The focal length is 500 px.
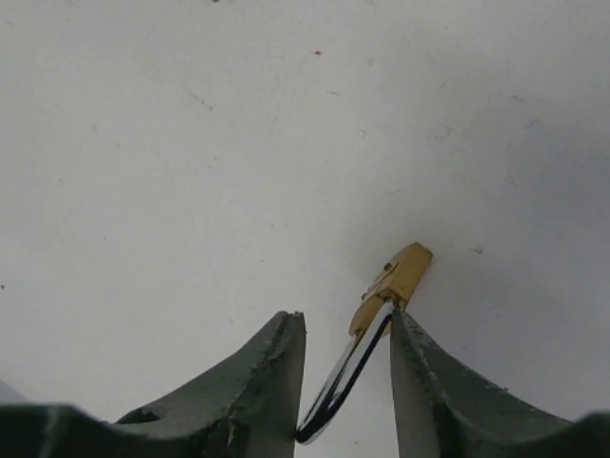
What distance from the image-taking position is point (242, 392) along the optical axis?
8.5cm

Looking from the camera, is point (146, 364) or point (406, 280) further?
point (146, 364)

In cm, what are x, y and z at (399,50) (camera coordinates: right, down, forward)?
(2.5, -4.7, 13.4)

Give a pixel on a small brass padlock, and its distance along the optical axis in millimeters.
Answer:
(397, 276), 161 millimeters

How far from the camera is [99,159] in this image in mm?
225

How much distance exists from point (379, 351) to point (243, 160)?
9.5 cm

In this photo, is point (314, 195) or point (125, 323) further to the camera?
point (125, 323)

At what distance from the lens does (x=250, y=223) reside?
19.9cm

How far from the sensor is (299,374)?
0.423 ft

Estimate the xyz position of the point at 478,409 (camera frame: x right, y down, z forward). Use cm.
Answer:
(2.7, 2.8, 7.4)

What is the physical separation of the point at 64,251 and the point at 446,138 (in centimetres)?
23.0

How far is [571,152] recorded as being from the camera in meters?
0.125

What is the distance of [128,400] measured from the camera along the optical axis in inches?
14.52

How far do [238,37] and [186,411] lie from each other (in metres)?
0.118

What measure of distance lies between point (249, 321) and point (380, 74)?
0.138 meters

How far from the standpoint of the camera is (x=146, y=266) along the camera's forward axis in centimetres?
25.5

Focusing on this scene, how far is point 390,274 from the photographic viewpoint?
6.50 inches
